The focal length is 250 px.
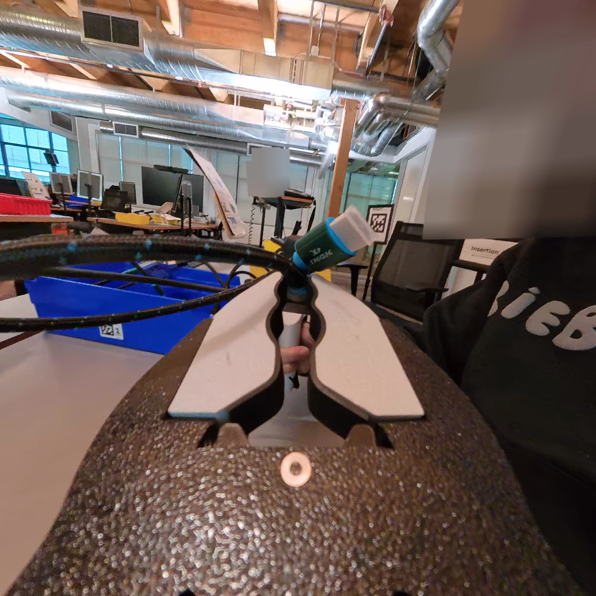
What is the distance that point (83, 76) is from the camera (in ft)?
15.22

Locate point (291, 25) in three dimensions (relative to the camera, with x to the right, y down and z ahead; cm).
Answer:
(-8.7, -354.9, 325.4)

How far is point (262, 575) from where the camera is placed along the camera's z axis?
0.04m

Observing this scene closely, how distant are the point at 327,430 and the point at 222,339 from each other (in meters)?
0.27

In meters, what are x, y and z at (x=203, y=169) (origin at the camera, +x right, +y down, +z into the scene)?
(-0.456, -0.623, 1.208)

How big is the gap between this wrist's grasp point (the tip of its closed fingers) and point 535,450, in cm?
29.3

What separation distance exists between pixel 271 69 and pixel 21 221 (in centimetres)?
310.8

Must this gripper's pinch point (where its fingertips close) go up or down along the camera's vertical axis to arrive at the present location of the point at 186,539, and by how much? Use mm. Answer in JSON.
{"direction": "down", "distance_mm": 50}

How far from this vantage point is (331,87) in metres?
3.10

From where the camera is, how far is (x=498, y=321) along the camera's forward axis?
0.33m

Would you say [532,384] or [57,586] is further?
[532,384]

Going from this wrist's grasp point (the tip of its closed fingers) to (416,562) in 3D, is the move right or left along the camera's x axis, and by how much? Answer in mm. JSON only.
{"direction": "right", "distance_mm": 19}

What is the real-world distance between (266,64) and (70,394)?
4037mm

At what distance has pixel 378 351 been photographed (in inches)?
3.17

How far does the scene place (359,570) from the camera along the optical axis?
3.8cm

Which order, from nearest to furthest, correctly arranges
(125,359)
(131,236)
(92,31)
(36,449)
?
1. (131,236)
2. (36,449)
3. (125,359)
4. (92,31)

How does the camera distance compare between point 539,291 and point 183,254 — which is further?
point 539,291

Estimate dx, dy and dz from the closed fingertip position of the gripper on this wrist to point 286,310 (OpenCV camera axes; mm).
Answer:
(-7, 19, 10)

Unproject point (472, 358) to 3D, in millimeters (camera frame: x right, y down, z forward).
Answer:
(237, 82, 340)

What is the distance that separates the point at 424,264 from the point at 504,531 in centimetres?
159.1

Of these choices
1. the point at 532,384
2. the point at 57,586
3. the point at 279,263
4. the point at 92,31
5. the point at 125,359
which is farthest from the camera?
the point at 92,31

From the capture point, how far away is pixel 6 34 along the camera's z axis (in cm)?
293.6

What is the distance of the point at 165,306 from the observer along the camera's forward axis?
14.7cm

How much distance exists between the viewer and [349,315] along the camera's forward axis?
0.10 m

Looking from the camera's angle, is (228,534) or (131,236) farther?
(131,236)

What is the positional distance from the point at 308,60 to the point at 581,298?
4024 mm

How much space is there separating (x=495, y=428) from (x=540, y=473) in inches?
1.93
